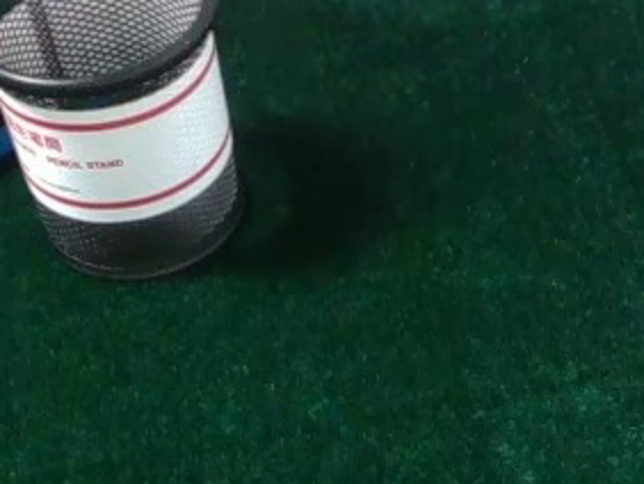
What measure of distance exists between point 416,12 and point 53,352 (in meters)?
0.237

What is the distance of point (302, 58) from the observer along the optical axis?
2.033 ft

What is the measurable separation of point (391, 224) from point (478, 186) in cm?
4.0

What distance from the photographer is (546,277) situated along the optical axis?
0.516 meters

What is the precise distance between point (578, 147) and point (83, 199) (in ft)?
0.657

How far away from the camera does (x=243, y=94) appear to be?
0.605 meters

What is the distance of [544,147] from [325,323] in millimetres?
125

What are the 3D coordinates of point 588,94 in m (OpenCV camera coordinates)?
(0.111, -0.061, 0.587)

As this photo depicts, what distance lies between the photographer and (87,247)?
52.3 cm

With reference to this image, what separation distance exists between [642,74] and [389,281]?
0.156 meters

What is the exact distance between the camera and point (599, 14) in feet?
2.045

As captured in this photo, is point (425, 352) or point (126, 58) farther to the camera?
point (126, 58)

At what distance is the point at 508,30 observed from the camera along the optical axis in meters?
0.621

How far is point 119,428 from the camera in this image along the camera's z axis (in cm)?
48.2

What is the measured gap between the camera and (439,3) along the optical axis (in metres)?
0.639

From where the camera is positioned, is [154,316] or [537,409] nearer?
[537,409]

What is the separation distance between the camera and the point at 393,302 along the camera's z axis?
51.4 cm

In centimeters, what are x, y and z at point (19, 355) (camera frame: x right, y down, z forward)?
(-11.1, 4.2, 51.0)

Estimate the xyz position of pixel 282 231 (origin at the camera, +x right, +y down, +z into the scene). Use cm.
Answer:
(-1.6, -0.4, 54.5)

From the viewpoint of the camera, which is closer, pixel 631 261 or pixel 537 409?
pixel 537 409

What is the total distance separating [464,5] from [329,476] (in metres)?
0.261
